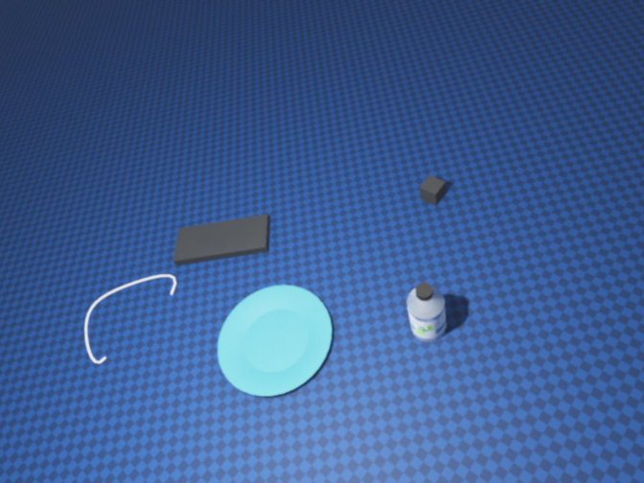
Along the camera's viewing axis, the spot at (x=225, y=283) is 1.135m out.
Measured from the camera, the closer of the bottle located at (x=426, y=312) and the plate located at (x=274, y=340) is the bottle.
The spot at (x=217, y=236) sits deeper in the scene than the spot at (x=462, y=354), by 0.275m.
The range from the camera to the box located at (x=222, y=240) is 1.179m.
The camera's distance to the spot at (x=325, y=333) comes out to 0.990m.
